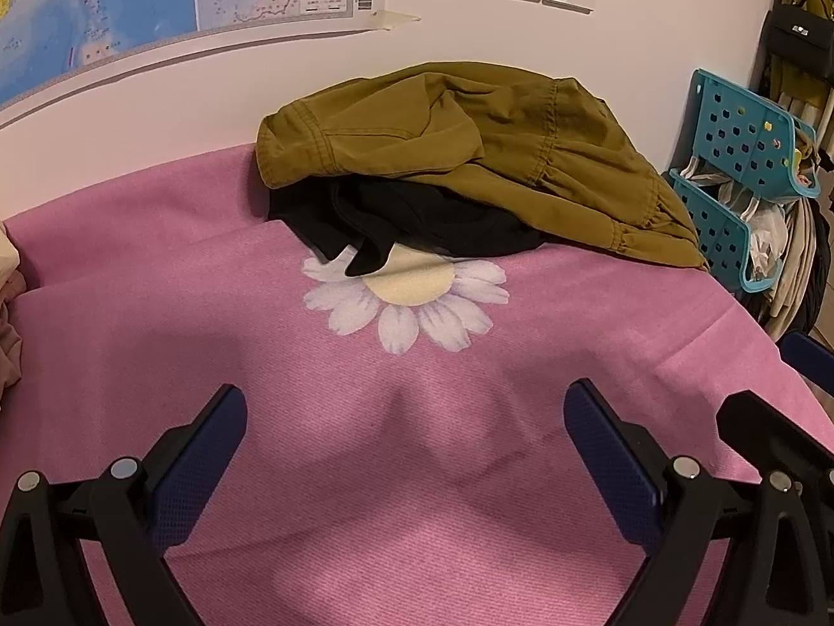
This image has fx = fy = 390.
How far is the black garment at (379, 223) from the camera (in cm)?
28.6
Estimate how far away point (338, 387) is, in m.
0.200
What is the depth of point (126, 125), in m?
0.286
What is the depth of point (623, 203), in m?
0.260
